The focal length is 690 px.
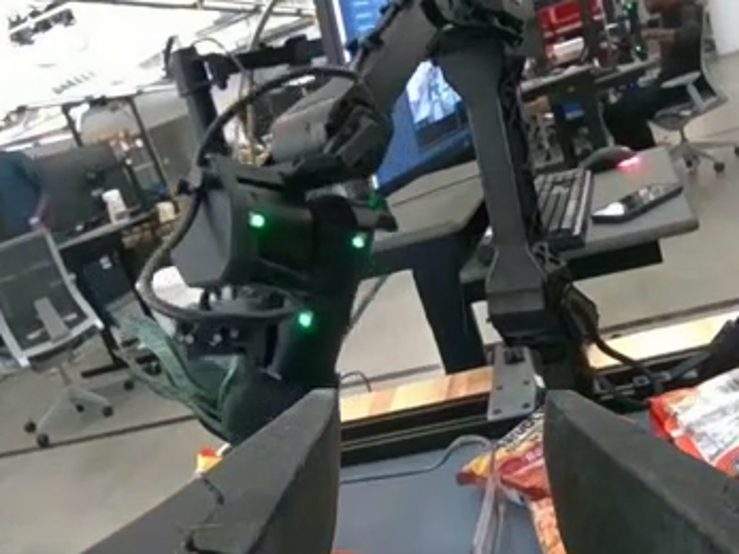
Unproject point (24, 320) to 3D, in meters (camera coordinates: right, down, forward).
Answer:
(-1.819, 0.232, 3.644)

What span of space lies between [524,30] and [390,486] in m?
0.438

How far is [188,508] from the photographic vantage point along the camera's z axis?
0.221ft

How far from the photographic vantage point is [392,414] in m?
0.797

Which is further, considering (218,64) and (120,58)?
(120,58)

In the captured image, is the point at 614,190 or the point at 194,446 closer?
the point at 614,190

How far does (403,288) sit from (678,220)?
3246 mm

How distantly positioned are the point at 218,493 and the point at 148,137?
511.5 cm

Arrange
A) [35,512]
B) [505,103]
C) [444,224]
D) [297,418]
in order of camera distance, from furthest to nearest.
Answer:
[35,512]
[444,224]
[505,103]
[297,418]

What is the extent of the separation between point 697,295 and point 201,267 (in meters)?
2.740

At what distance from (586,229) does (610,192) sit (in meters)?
0.176

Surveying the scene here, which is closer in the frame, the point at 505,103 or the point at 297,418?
the point at 297,418

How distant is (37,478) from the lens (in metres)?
3.329

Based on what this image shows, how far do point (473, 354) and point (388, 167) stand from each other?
34.5 centimetres

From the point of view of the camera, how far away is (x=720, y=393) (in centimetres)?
58.0

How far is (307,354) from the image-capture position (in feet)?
1.514

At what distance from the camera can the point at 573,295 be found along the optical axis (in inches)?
26.03

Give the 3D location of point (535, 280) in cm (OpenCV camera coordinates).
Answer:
(15.3, 0.3, 63.6)

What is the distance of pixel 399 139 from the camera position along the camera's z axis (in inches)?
39.70

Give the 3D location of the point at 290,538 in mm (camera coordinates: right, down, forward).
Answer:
(-8, 27, 71)

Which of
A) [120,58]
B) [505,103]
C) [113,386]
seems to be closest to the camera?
[505,103]

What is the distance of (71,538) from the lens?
2.639m

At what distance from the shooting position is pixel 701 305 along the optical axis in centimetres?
264.5
